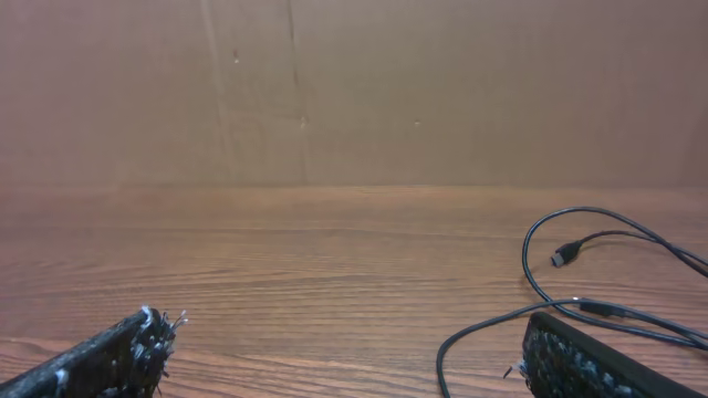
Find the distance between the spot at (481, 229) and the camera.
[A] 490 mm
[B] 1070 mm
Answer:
A
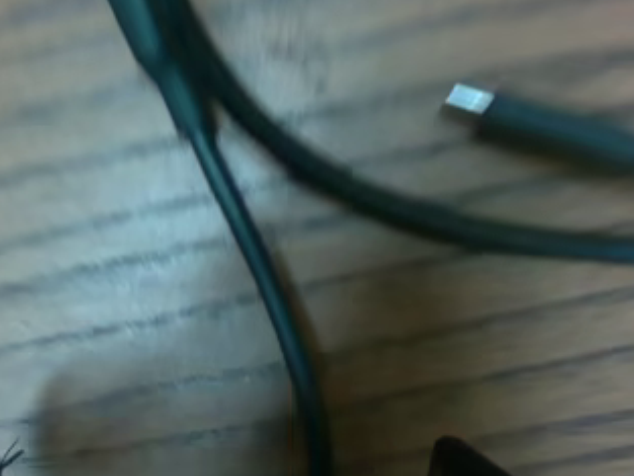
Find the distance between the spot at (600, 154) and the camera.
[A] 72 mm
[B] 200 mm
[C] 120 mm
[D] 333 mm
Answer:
C
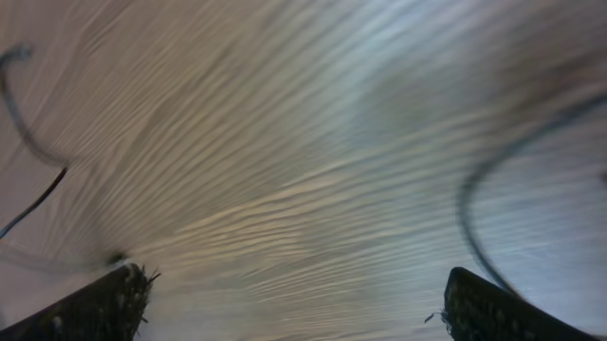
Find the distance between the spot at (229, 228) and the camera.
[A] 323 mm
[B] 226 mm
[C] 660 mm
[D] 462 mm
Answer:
A
